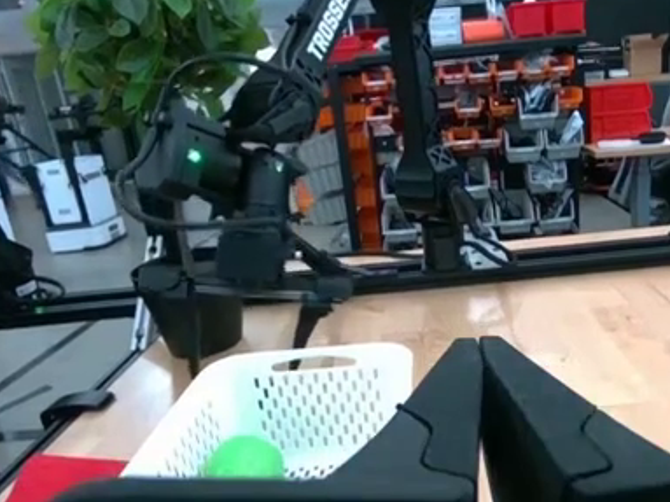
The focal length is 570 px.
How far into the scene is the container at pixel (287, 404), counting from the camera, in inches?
15.8 in.
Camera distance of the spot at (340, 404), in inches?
That's 15.6 in.
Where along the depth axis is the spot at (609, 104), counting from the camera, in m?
Estimated at 2.085 m.
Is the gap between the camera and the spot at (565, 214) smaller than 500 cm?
Yes.
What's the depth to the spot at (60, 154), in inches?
147.3 in.
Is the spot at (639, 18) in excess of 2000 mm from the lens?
Yes.
